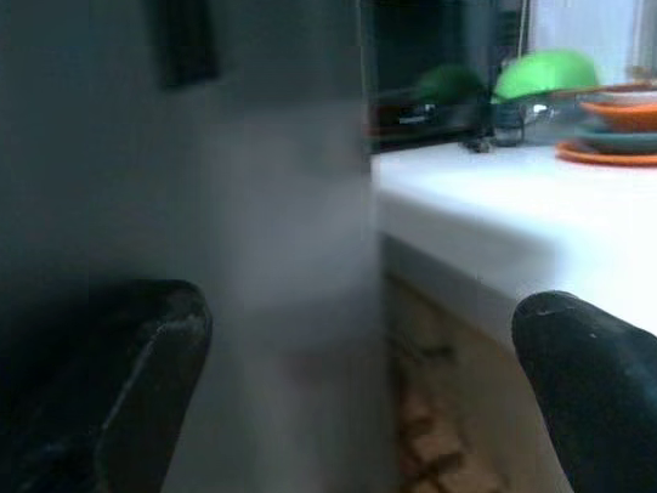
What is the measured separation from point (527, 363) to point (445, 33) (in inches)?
40.79

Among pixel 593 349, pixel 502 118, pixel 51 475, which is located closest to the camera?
pixel 51 475

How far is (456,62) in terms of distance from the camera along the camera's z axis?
98.8 centimetres

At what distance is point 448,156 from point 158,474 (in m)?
0.73

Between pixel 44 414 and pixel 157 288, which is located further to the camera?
pixel 157 288

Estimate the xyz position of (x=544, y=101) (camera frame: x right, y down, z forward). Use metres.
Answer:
(0.341, -0.229, 0.785)

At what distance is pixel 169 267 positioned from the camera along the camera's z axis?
0.10 meters

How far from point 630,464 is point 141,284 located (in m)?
0.08

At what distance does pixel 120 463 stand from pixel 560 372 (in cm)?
6.9

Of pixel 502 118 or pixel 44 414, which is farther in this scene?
pixel 502 118

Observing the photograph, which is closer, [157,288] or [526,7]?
[157,288]

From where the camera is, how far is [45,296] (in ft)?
0.26

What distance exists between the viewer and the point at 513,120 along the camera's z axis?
80.1 centimetres

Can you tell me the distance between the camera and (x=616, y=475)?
66mm

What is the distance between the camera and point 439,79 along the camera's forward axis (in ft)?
2.88

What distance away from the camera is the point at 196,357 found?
8.3 centimetres

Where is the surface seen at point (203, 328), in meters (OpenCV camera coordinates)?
(-0.022, 0.014, 0.087)

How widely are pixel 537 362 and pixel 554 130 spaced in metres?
0.76

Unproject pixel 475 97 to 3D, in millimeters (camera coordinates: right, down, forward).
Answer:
(257, -260, 873)

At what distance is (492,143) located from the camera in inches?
30.77

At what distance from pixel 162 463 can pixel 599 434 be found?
0.06 metres

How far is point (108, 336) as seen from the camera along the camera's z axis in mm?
71

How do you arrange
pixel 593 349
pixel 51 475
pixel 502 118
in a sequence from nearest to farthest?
1. pixel 51 475
2. pixel 593 349
3. pixel 502 118
